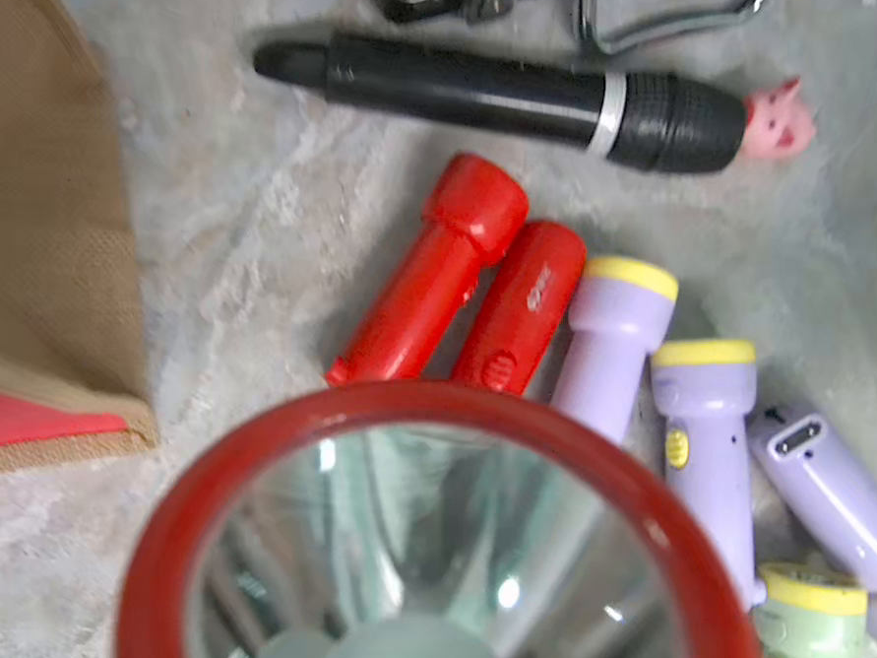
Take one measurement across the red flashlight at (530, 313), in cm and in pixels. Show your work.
Actual size ≈ 3.5 cm
Edges: (488, 294), (557, 326)
Size in pixels = √((557 - 488)² + (326 - 294)²) = 76 px
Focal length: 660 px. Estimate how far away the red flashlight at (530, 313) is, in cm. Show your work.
Depth = focal length · actual size / size in pixels = 660 · 3.5 / 76 = 30.4 cm
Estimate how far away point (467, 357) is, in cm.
31.2
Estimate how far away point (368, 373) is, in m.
0.304
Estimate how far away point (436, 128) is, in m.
0.341
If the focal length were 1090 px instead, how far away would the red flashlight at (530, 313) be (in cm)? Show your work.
Depth = focal length · actual size / size in pixels = 1090 · 3.5 / 76 = 50.2 cm
